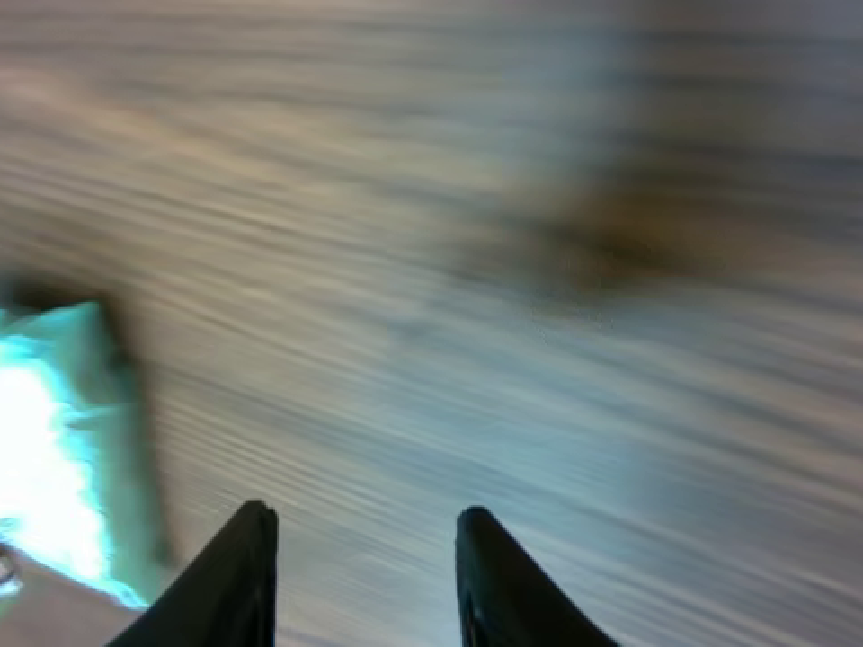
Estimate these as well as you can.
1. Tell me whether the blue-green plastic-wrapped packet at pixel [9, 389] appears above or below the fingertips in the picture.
Above
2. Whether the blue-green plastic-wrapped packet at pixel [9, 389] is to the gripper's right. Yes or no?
No
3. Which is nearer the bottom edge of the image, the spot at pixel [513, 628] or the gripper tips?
The spot at pixel [513, 628]
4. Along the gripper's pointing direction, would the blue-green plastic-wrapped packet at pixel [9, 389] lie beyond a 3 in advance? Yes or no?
No
